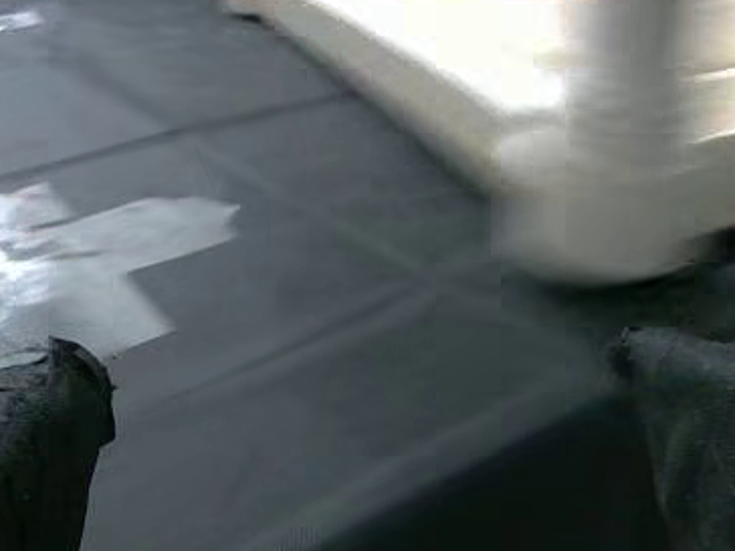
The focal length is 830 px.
farther-by point (x=59, y=81) vs point (x=433, y=531) ... 0.311 m
point (x=192, y=21)-point (x=245, y=396) closer to camera ... Point (x=245, y=396)
point (x=499, y=449) z distance from camera ... 0.206 m
point (x=665, y=144) camera depth ... 0.238 m
depth of point (x=170, y=120) ... 0.432 m
point (x=59, y=81) ↔ point (x=192, y=21) distance ... 0.166 m
